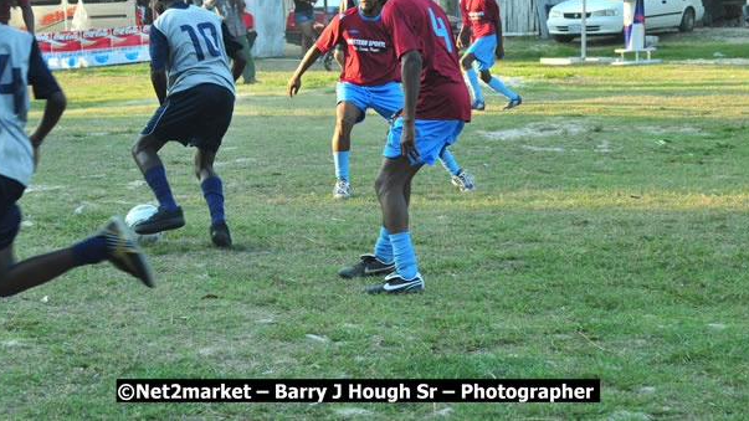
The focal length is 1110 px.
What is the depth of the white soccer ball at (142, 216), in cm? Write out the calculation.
Edge pixels: (144, 203), (144, 243)
Real size ≈ 24.9 cm
Apparent size = 243 − 203 = 40 px
Distance from the camera = focal length × real size ÷ apparent size = 1110 × 24.9 ÷ 40 = 691.0 cm
